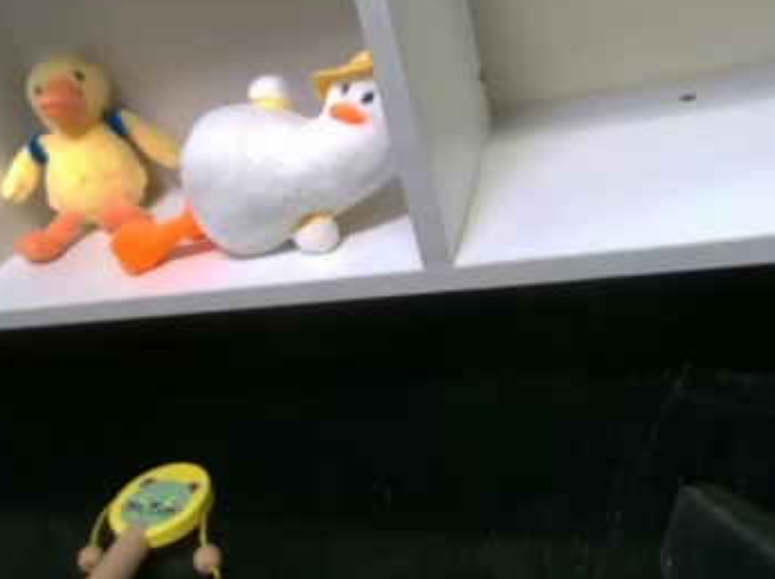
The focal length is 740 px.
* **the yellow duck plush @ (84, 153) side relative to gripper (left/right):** left
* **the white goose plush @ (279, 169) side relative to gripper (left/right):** left
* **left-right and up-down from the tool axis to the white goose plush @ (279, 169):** left: 3.0 cm, down: 5.5 cm
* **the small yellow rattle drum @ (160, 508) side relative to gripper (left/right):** left
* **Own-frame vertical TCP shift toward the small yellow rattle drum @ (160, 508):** down
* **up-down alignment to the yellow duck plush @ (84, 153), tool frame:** down: 9.0 cm
